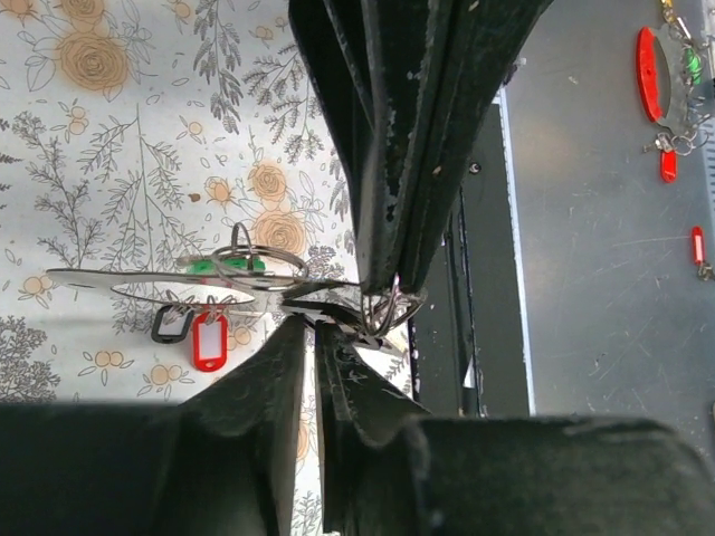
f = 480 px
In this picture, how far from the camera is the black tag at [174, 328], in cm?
~30.5 cm.
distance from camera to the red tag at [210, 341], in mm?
~319 mm.
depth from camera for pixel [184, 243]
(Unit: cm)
~32.1 cm.
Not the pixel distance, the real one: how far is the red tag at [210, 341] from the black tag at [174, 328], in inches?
~1.0 in.
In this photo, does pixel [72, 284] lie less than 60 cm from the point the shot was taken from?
Yes.
